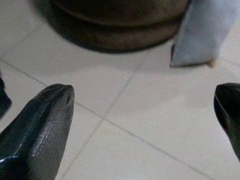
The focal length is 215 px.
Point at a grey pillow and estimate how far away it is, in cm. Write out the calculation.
Pixel: (209, 19)
Edge pixels: (187, 11), (231, 27)
Size in the image = sqrt((231 - 187)^2 + (27 - 11)^2) = 47 px
True size: about 19.1 cm
Distance = focal length * true size / size in the image = 215 * 19.1 / 47 = 87.4 cm
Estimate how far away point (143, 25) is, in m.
0.894
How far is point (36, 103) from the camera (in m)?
0.075
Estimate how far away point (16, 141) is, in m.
0.060
